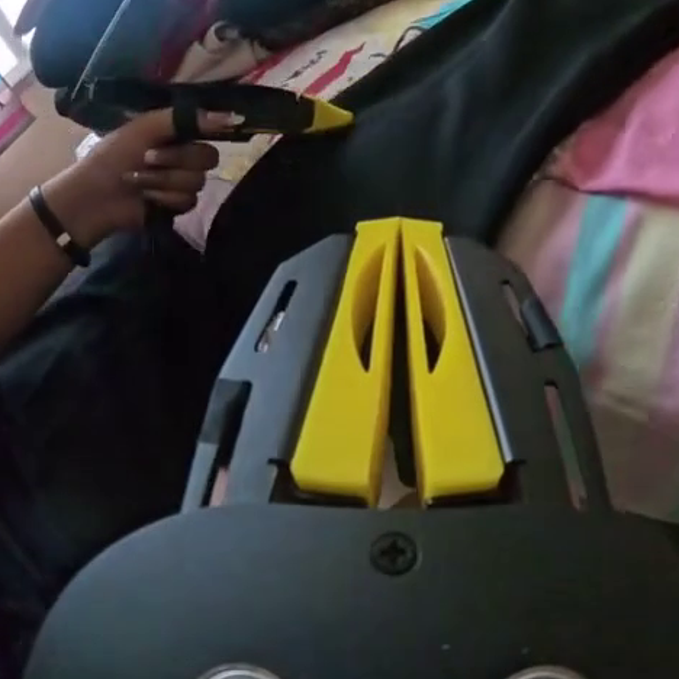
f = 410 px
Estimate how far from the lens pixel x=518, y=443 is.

6.6 centimetres

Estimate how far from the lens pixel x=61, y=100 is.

56.6 centimetres

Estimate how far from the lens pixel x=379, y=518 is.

5.6 centimetres

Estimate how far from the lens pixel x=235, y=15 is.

53.2 centimetres

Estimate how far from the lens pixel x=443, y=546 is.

5.2 centimetres

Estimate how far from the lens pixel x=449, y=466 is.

6.6 centimetres

